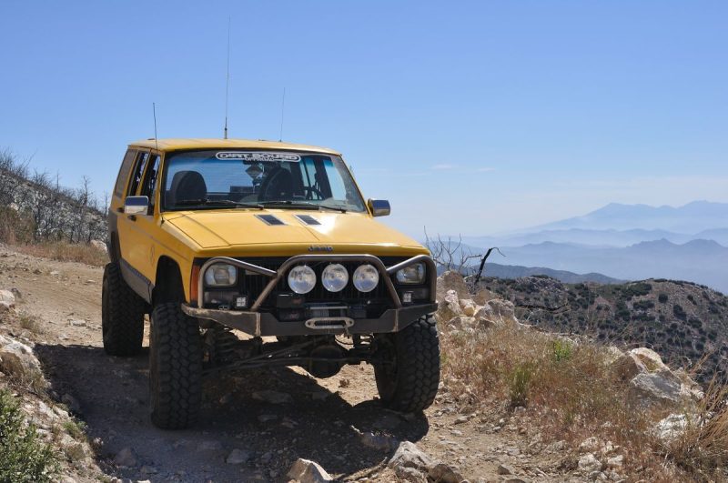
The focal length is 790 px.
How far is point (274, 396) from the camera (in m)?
6.57
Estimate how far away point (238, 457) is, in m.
5.32
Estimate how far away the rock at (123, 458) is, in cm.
516.8
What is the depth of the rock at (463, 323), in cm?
960.2
